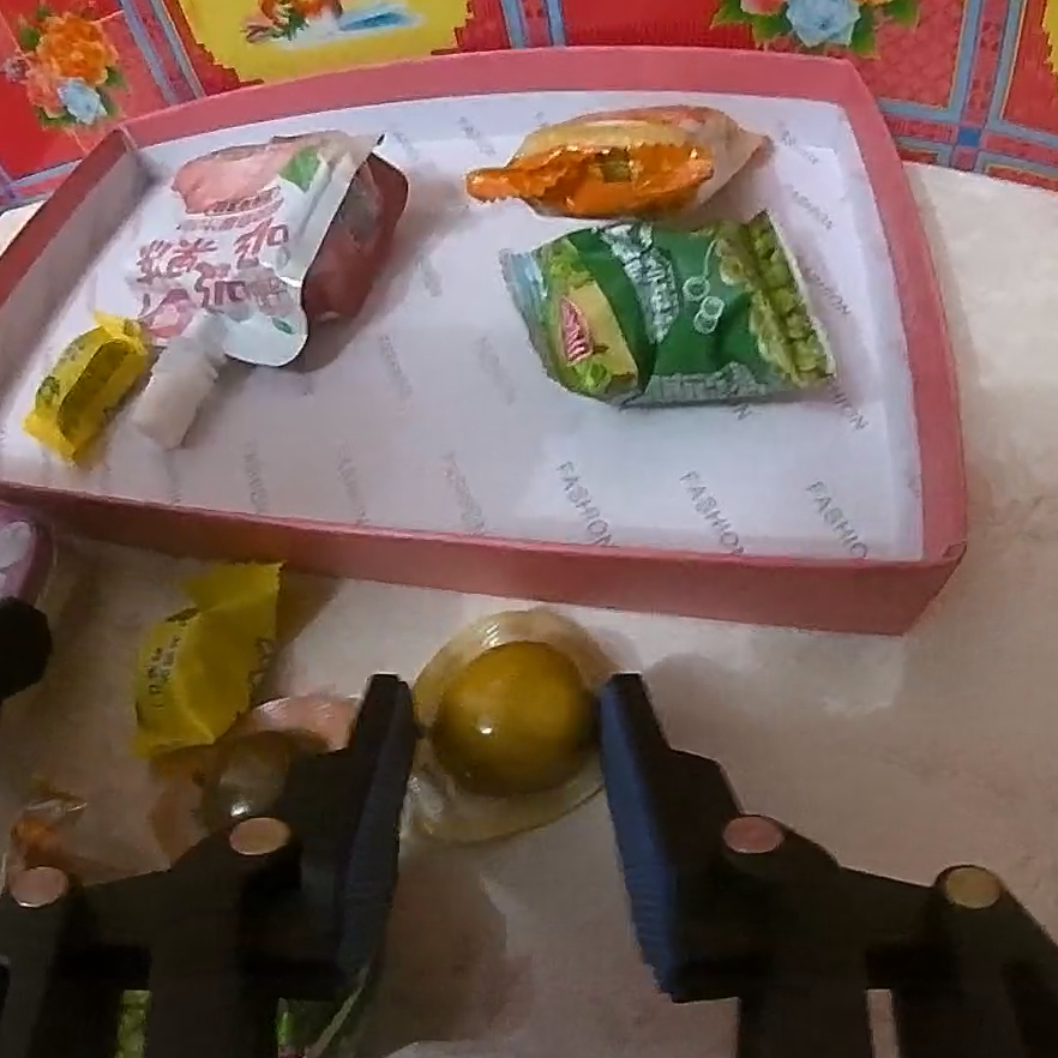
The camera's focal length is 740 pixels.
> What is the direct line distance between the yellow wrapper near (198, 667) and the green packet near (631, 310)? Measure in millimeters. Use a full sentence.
distance from the yellow wrapper near (198, 667) to the green packet near (631, 310) is roughly 109 millimeters
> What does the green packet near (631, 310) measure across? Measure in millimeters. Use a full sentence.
A gripper closing on the green packet near (631, 310) needs an opening of about 37 millimeters.
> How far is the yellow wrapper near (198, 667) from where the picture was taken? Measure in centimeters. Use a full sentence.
The yellow wrapper near (198, 667) has a depth from the camera of 12.7 centimeters.
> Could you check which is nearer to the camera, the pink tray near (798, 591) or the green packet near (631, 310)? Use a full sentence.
From the camera's viewpoint, the closer of the pink tray near (798, 591) and the green packet near (631, 310) is the pink tray.
